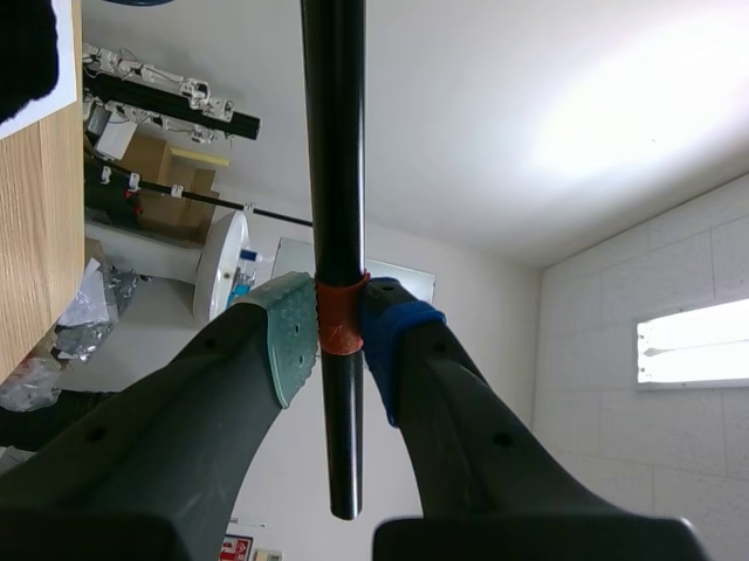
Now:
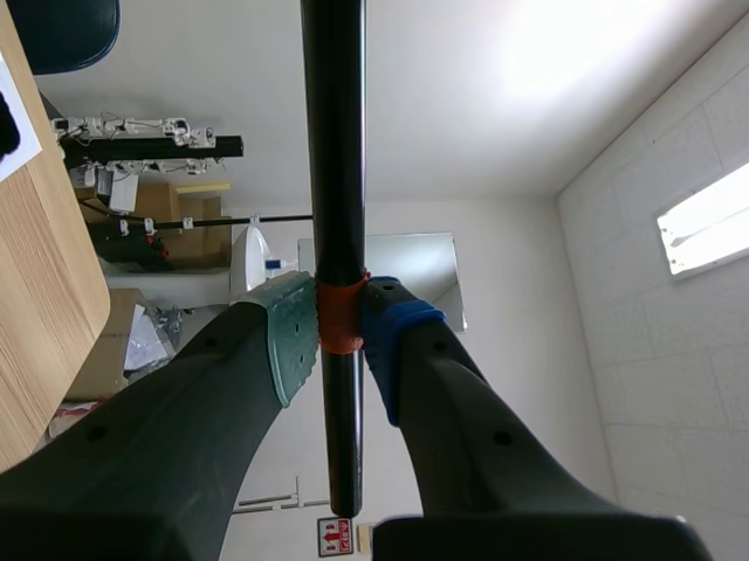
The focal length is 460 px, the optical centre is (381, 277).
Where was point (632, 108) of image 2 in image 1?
[642, 211]
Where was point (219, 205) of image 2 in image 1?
[211, 179]
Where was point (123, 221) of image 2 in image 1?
[107, 168]
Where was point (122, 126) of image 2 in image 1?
[138, 70]
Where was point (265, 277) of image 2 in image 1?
[236, 266]
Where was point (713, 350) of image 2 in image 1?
[659, 467]
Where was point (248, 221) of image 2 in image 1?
[240, 208]
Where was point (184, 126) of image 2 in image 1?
[204, 91]
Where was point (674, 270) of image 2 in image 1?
[641, 378]
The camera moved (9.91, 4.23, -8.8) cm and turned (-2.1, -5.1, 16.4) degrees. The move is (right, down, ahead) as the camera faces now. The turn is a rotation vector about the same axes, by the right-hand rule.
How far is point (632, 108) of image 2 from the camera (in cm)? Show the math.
In image 1: (642, 211)
Lens distortion: small
Without the rotation = (642, 211) rotated by (2.1, 5.1, -16.4) degrees = (667, 108)
Parallax in x = 667 - 632 = 35 px
Pixels from centre = 667 - 381 = 286 px
Depth = (focal length * move right - pixels from centre * move ahead) / parallax = (460 * 9.91 - 286 * (-8.8)) / 35 = (4558.6 - (-2516.8)) / 35 = 7075.4 / 35 = 202.2 cm
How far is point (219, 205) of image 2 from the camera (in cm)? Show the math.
In image 1: (211, 179)
Lens distortion: small
Without the rotation = (211, 179) rotated by (2.1, 5.1, -16.4) degrees = (232, 210)
Parallax in x = 232 - 219 = 13 px
Pixels from centre = 232 - 381 = -149 px
Depth = (focal length * move right - pixels from centre * move ahead) / parallax = (460 * 9.91 - (-149) * (-8.8)) / 13 = (4558.6 - 1311.2) / 13 = 3247.4 / 13 = 249.8 cm
